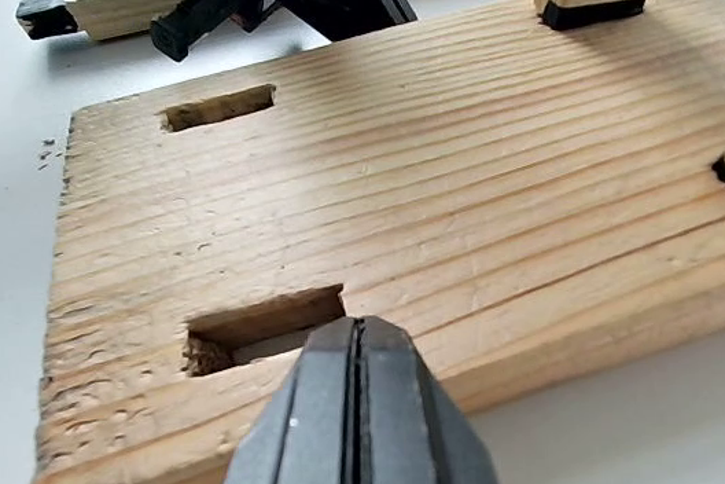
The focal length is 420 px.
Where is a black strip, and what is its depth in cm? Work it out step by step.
Location: (560, 18)
Endpoints: (541, 15), (640, 12)
Size in pixels = sqrt((640 - 541)**2 + (15 - 12)**2) = 99 px
Physical size ~ 3.6 cm
Depth = focal length * physical size / size in pixels = 420 * 3.6 / 99 = 15.3 cm
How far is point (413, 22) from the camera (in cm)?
16.0
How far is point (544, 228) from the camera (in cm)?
10.3
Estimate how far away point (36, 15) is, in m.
0.208
